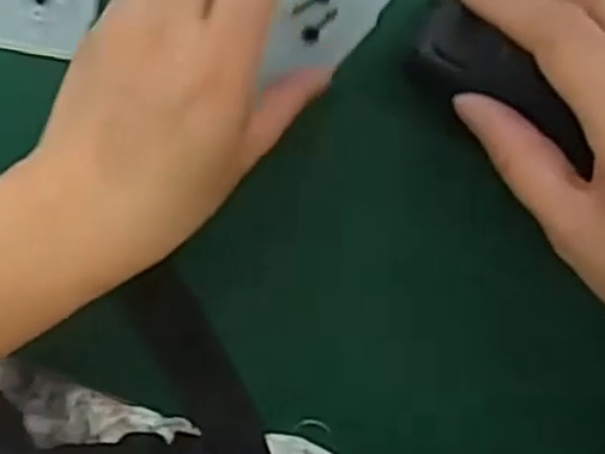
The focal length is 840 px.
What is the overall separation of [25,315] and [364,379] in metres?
0.169

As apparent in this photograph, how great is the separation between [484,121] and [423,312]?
0.110 m

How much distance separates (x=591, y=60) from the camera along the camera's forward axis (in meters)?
0.247

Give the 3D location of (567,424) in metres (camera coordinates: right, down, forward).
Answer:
(0.100, 0.075, 0.358)

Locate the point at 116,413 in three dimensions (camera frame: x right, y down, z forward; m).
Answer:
(-0.077, 0.077, 0.349)

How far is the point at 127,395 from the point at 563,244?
0.605 feet

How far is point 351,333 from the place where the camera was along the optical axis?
1.268ft

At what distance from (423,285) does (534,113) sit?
0.114 m

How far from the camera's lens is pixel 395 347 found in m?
0.381

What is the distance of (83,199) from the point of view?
259mm

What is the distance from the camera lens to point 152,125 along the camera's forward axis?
0.858 feet

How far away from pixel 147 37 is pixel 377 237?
0.514 feet

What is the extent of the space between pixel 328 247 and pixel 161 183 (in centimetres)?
13.7

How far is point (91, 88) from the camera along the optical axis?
268 mm

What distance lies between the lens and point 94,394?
354 millimetres

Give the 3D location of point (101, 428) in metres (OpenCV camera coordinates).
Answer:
(-0.083, 0.082, 0.347)

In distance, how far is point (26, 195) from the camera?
0.260 m

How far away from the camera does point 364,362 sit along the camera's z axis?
38.4 cm

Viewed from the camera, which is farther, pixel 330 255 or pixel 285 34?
pixel 330 255
